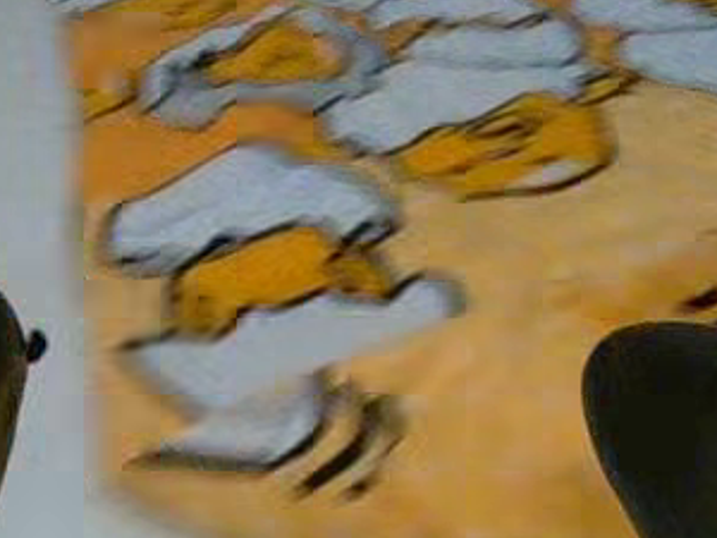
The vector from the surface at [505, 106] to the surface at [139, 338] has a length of 11 inches.
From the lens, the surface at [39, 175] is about 22 inches away.
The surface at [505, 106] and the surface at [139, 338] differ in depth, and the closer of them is the surface at [139, 338].
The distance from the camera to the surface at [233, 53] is 27 inches.
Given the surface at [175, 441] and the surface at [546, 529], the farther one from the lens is the surface at [175, 441].
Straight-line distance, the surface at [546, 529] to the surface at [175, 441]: 5 inches.
